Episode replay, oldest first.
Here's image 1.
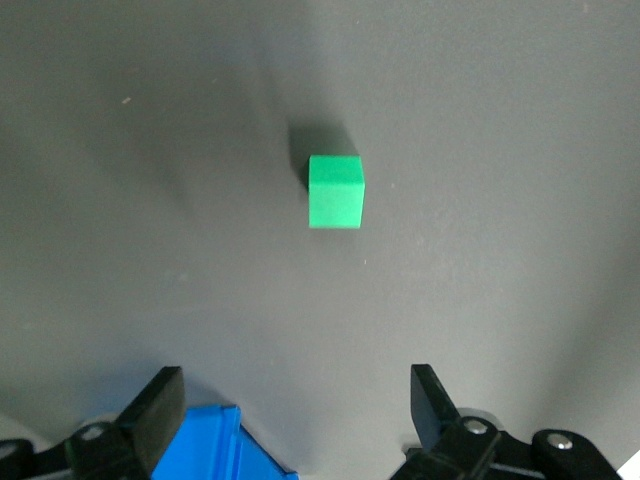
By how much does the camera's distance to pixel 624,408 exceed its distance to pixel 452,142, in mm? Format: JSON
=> {"answer_mm": 271}
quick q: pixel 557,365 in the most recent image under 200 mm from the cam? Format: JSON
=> {"answer": false}
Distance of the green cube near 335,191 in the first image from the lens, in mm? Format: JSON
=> {"answer_mm": 240}
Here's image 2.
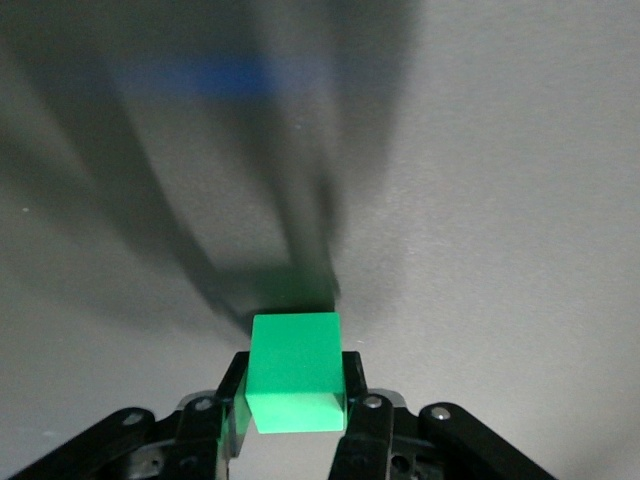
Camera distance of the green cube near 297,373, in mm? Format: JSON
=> {"answer_mm": 138}
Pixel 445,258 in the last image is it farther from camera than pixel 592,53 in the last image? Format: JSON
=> {"answer": true}
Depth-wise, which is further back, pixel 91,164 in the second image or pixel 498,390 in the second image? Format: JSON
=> {"answer": "pixel 498,390 in the second image"}
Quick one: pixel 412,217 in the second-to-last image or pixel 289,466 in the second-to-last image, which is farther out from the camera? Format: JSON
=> {"answer": "pixel 289,466 in the second-to-last image"}
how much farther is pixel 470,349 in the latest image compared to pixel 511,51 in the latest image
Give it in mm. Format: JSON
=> {"answer_mm": 93}
